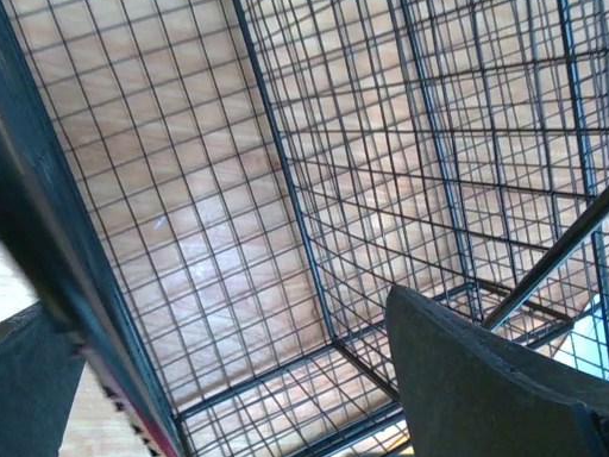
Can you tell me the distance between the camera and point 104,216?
22.2 centimetres

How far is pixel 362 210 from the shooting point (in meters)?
0.278

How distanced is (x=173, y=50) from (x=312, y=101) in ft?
0.235

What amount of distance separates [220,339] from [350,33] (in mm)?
165

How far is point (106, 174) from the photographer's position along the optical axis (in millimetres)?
220

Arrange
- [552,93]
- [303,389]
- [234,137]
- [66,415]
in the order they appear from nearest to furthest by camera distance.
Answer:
[66,415] → [234,137] → [303,389] → [552,93]

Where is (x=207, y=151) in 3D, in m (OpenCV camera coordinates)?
(-0.046, -0.036, 0.238)

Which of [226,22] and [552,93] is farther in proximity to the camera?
[552,93]

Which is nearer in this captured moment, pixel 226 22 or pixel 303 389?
pixel 226 22

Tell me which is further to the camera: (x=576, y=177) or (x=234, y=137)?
(x=576, y=177)

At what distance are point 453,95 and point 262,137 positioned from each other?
0.114 m

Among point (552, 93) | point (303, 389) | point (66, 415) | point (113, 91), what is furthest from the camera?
point (552, 93)

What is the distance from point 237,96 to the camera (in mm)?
240

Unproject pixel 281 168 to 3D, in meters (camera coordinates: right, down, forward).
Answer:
(-0.012, -0.030, 0.255)

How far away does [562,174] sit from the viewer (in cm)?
33.4

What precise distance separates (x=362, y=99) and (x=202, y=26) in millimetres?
88

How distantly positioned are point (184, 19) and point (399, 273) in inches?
6.80

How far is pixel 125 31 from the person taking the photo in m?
0.214

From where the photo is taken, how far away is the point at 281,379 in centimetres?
27.3

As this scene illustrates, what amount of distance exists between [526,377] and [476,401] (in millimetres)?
14

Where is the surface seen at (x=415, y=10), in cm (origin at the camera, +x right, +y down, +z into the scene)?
(5.6, -11.2, 27.3)

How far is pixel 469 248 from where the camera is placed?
28.8cm

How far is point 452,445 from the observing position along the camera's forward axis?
108mm
